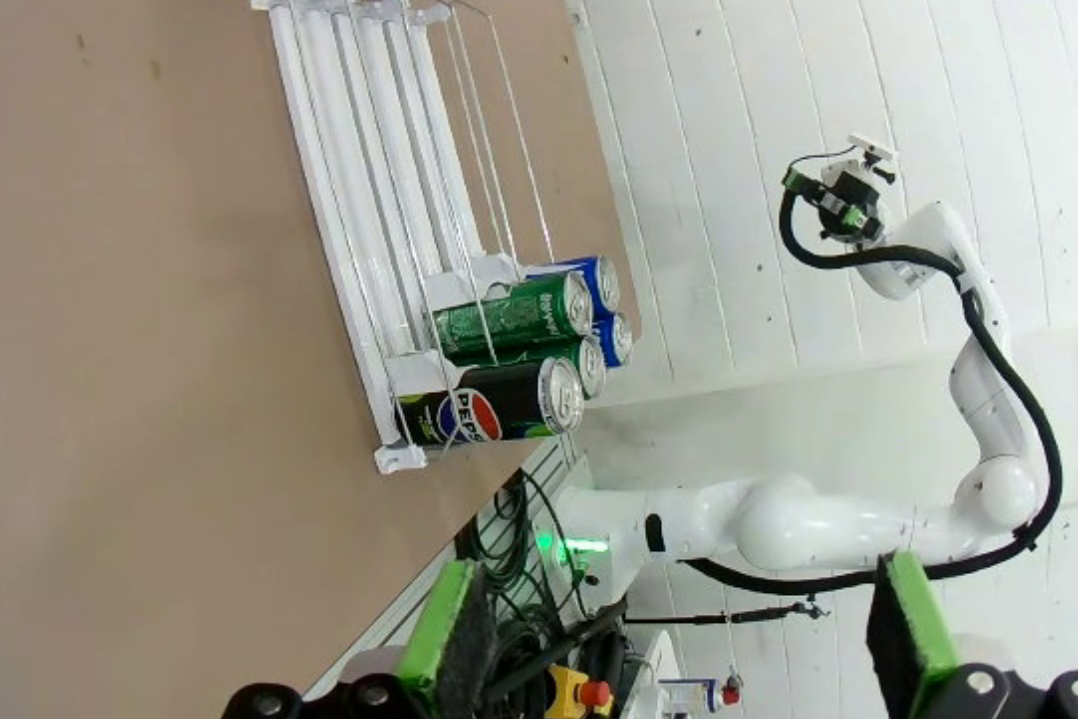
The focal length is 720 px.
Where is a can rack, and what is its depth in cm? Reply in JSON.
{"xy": [387, 184], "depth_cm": 57.0}
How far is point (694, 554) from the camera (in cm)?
101.5
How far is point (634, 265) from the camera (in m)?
2.152
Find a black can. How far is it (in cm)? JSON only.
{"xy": [529, 399], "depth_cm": 48.5}
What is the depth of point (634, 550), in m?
1.040
